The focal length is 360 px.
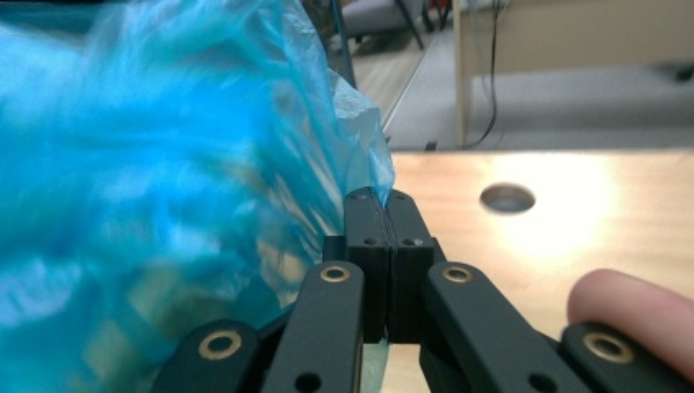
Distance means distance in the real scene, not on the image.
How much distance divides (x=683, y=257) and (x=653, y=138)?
1555 millimetres

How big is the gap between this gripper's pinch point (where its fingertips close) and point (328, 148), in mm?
33

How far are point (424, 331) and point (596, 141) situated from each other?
175.9 centimetres

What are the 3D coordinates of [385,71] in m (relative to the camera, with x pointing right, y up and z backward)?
(0.317, 0.990, -2.783)

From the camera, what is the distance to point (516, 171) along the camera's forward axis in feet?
1.243

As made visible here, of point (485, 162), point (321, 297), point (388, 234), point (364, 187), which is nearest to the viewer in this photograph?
point (321, 297)

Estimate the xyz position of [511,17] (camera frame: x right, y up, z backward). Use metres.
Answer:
(0.596, 0.645, -1.261)

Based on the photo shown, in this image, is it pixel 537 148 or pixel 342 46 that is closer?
pixel 537 148

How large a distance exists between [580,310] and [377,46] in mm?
3671

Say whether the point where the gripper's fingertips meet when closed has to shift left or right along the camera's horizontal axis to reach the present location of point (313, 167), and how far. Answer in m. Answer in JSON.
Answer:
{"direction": "left", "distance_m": 0.020}

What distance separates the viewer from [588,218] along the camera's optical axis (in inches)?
11.94

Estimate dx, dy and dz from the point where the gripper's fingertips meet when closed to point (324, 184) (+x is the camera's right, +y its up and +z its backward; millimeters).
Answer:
(-16, 13, -14)

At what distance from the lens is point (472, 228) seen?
0.324 m

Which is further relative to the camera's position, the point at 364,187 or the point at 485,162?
the point at 485,162

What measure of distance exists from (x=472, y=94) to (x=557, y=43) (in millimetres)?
505

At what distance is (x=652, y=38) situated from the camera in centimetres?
117.9

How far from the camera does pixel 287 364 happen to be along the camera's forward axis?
0.050 metres

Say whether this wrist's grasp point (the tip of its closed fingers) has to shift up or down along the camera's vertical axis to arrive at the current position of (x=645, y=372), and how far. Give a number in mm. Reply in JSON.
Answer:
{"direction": "down", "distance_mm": 17}

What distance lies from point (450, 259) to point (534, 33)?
130.3 centimetres

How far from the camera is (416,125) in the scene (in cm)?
194.4

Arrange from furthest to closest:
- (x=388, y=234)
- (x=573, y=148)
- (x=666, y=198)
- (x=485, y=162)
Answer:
1. (x=573, y=148)
2. (x=485, y=162)
3. (x=666, y=198)
4. (x=388, y=234)

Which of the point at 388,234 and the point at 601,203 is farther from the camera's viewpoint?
the point at 601,203

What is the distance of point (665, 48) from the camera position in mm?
1186

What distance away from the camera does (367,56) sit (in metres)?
3.207

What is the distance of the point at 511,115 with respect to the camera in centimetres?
180.0

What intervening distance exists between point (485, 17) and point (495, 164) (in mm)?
1139

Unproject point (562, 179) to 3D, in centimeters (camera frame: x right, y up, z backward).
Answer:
(21.6, 1.8, -35.1)
